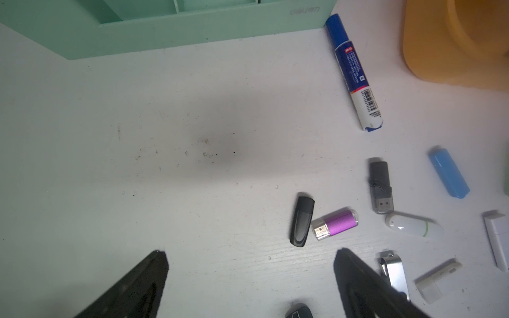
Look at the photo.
distance, fingertips to the purple drive at 338,223 ... 14 centimeters
distance, fingertips to the black flash drive at 301,221 ... 12 centimeters
